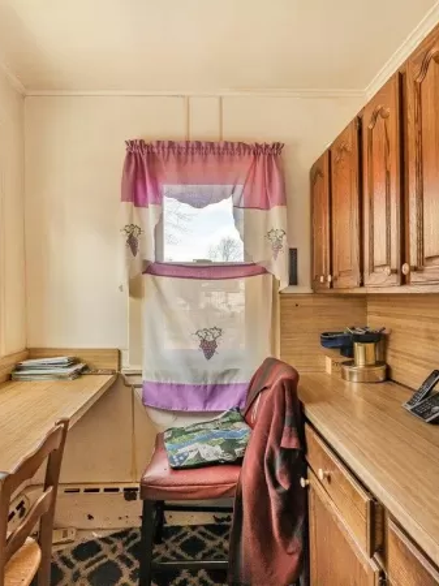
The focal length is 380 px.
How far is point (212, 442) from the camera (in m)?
1.634
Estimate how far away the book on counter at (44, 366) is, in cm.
201.4
